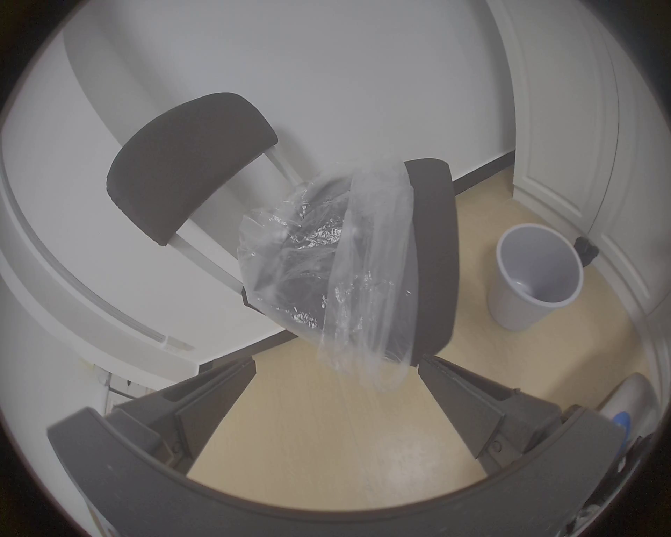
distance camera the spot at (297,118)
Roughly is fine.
around 0.46 m
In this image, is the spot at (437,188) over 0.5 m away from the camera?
no
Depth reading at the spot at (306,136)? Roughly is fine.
around 0.50 m
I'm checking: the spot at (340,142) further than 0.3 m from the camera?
yes
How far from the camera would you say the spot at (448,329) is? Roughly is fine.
around 0.14 m
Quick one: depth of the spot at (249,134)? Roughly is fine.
around 0.34 m
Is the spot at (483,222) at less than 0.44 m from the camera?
no
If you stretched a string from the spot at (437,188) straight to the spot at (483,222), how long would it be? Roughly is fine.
around 0.62 m
